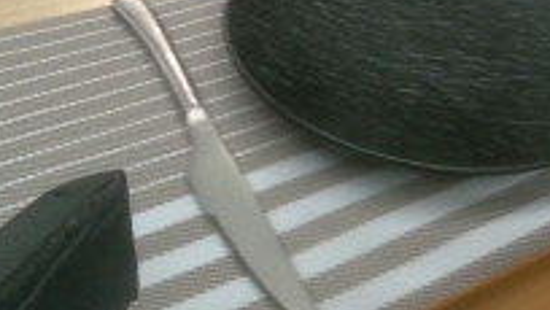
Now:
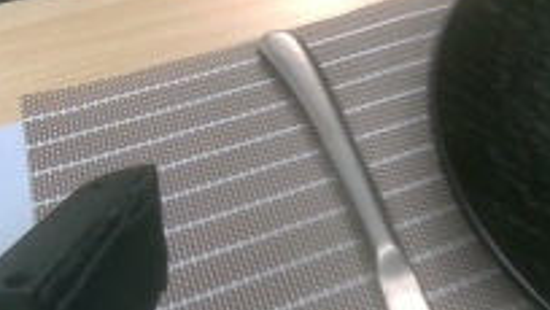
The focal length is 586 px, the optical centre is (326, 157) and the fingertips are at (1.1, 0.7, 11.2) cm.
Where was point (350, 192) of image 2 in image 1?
[172, 84]
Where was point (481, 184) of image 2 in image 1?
[253, 59]
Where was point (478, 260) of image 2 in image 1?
[262, 116]
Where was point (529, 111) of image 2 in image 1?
[297, 28]
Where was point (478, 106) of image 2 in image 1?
[259, 22]
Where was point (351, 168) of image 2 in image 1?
[175, 72]
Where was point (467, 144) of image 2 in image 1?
[248, 40]
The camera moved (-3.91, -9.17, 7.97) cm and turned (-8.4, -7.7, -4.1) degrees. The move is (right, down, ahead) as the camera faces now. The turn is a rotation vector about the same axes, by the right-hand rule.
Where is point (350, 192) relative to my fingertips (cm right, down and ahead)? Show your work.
Match in image 1: (172, 84)
Lens distortion: small
With the camera's turn undone = (172, 84) rotated by (8.4, 7.7, 4.1) degrees = (259, -11)
Parallax in y = -11 - 192 = -203 px
Pixels from centre = -11 - 157 = -168 px
Depth = (focal length × move down - pixels from centre × move ahead) / parallax = (586 × (-9.17) - (-168) × 7.97) / (-203) = (-5373.62 - (-1338.96)) / (-203) = -4034.66 / (-203) = 19.9 cm
Right of the camera = (x - centre x) × depth / focal length = (350 - 326) × 19.9 / 586 = 0.8 cm
Down from the camera = (y - centre y) × depth / focal length = (192 - 157) × 19.9 / 586 = 1.2 cm
From the fingertips = (right, down, depth) - fingertips = (0.8, 1.2, 19.9) - (1.1, 0.7, 11.2) = (-0.3, 0.5, 8.7) cm
Would closing now pinch that exact spot? no
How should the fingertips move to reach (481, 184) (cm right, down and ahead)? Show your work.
Match in image 1: (253, 59)
Lens distortion: small
With the camera's turn undone = (253, 59) rotated by (8.4, 7.7, 4.1) degrees = (342, -34)
Parallax in y = -34 - 184 = -218 px
Pixels from centre = -34 - 157 = -191 px
Depth = (focal length × move down - pixels from centre × move ahead) / parallax = (586 × (-9.17) - (-191) × 7.97) / (-218) = (-5373.62 - (-1522.27)) / (-218) = -3851.35 / (-218) = 17.7 cm
Right of the camera = (x - centre x) × depth / focal length = (481 - 326) × 17.7 / 586 = 4.7 cm
Down from the camera = (y - centre y) × depth / focal length = (184 - 157) × 17.7 / 586 = 0.8 cm
From the fingertips = (right, down, depth) - fingertips = (4.7, 0.8, 17.7) - (1.1, 0.7, 11.2) = (3.6, 0.1, 6.5) cm
Would closing now pinch that exact spot? no
